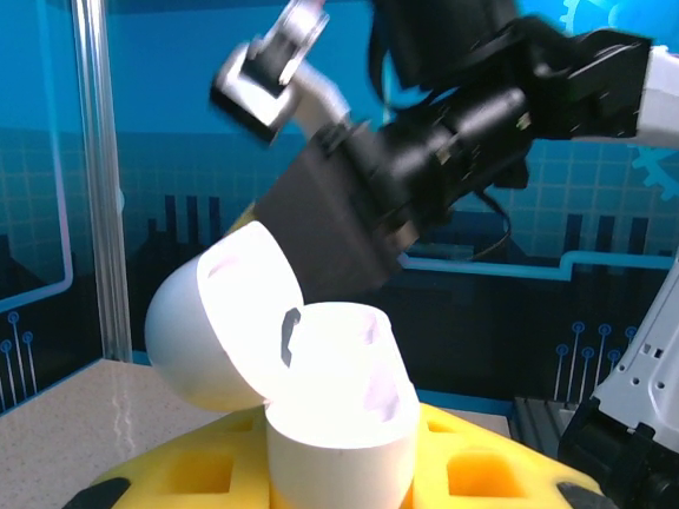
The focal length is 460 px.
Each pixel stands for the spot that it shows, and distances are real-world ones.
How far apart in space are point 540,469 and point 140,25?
0.884m

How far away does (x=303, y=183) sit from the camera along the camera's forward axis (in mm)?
167

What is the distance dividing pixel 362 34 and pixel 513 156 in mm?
511

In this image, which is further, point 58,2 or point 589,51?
point 58,2

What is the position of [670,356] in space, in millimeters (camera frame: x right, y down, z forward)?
(269, 83, 371)

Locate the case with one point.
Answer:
[335, 429]

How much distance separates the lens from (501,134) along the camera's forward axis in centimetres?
25.0

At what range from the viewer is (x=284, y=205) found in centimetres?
16.5

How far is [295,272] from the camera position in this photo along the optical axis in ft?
0.539

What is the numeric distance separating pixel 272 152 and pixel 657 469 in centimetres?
63.1

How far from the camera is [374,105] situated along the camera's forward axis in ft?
2.299

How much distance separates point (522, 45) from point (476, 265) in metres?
0.494

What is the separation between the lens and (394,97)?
68.5 centimetres

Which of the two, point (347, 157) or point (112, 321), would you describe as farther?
point (112, 321)

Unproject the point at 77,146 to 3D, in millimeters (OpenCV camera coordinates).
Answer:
(-448, -184, 777)

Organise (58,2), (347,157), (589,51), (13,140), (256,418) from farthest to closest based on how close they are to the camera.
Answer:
1. (58,2)
2. (13,140)
3. (589,51)
4. (347,157)
5. (256,418)

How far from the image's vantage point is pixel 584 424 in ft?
1.320

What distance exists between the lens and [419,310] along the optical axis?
745 mm
